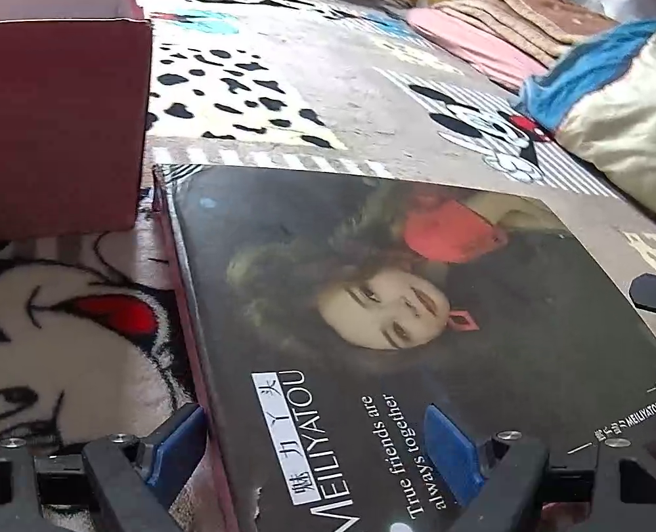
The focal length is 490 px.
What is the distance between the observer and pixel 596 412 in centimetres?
18.4

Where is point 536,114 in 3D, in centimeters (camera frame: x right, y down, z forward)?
(31.7, -23.4, 67.9)

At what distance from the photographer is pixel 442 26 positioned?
1.054m

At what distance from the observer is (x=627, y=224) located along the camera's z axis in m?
0.499

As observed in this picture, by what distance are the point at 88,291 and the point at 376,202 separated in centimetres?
15.5

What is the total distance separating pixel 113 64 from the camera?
178 millimetres

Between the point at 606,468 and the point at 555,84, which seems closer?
the point at 606,468

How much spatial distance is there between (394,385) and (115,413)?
10.1cm

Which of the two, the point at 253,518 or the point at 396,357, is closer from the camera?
the point at 253,518

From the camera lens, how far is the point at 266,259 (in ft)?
0.665

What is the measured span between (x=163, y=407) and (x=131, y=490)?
99 mm

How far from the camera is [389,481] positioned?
5.47 inches

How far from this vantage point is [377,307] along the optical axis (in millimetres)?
201

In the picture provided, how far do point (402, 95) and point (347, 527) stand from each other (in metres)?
0.540

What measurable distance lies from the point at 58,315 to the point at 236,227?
3.39 inches

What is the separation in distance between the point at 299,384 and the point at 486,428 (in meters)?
0.068

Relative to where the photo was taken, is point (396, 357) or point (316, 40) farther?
point (316, 40)

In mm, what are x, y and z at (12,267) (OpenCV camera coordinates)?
(-144, -1, 192)

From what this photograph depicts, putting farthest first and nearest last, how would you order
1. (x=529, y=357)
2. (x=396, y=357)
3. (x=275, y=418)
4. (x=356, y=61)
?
(x=356, y=61) > (x=529, y=357) > (x=396, y=357) > (x=275, y=418)

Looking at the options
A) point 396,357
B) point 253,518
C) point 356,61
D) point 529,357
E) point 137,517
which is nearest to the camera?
point 137,517

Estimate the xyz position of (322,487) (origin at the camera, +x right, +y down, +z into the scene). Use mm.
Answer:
(-1, 64, 132)

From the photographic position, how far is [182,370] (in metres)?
0.184

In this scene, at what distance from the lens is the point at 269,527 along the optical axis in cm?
11.7
